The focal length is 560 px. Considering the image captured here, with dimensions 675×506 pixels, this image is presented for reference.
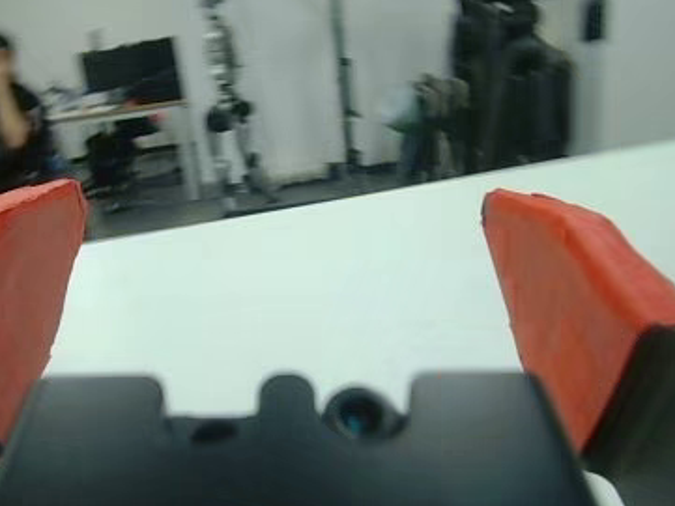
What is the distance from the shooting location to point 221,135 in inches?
138.42

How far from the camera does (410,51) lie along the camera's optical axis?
3487mm

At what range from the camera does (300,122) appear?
358.4cm

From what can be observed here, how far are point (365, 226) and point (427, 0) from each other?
10.457 feet

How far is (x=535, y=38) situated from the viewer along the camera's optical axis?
2.42 m

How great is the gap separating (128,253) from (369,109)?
312.1 cm

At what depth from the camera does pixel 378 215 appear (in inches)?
25.10

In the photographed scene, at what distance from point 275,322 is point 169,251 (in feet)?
0.85

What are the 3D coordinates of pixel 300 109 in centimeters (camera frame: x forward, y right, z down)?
(355.7, -23.9, -91.4)

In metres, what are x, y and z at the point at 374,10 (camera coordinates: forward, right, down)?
(3.414, 0.221, -1.463)

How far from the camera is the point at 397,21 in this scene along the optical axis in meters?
3.43

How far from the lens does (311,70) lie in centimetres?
349.3

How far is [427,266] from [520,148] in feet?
7.45

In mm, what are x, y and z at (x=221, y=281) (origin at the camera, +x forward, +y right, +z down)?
(513, -107, 26)

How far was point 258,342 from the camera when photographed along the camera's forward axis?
0.39 m

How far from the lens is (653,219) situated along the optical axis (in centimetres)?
50.9
